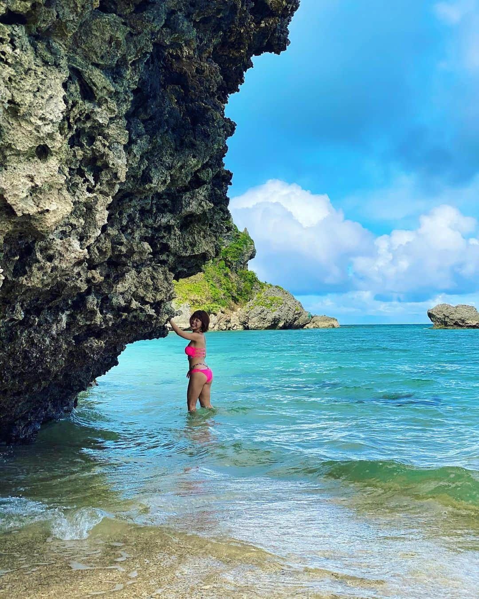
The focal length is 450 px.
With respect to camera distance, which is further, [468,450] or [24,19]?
[468,450]

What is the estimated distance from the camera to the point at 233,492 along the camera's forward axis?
513cm

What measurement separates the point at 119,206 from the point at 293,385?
11.5 metres

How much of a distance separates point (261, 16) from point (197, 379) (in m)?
6.94

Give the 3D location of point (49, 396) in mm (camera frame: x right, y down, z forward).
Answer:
(-2986, 1533, 7027)

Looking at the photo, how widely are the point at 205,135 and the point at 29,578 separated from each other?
210 inches

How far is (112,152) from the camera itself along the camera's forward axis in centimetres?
463

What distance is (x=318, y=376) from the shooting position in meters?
18.3

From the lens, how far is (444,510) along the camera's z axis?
4777 millimetres

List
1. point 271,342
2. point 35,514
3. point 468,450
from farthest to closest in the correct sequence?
point 271,342
point 468,450
point 35,514

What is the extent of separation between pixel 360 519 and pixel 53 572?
291 cm

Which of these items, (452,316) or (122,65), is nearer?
(122,65)

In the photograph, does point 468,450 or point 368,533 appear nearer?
point 368,533

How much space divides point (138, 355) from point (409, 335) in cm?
4437

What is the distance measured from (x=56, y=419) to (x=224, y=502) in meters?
5.39

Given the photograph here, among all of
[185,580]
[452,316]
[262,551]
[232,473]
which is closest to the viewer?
[185,580]

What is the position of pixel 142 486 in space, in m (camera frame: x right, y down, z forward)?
(-1.14, 2.21, 5.27)

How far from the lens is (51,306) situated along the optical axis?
17.0ft

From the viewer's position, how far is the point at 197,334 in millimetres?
9406

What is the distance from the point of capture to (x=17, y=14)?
368cm

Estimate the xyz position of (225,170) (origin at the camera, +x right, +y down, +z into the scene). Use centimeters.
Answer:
(-24, -220, 762)

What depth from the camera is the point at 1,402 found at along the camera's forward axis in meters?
5.65

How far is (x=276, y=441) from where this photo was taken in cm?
779
